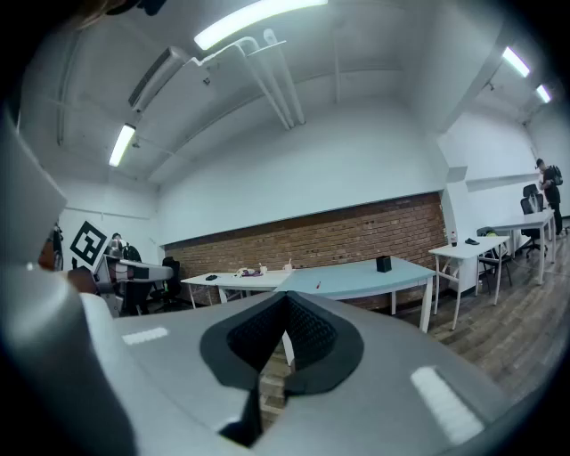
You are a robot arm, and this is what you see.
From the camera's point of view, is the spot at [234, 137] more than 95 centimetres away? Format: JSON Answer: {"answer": true}
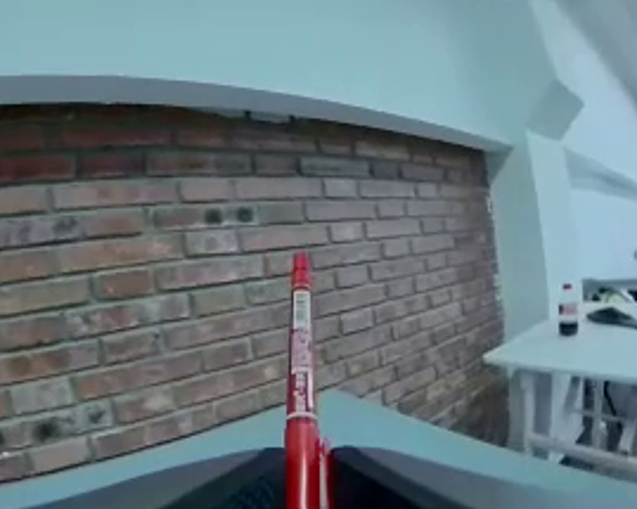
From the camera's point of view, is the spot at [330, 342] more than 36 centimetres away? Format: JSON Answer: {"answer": true}
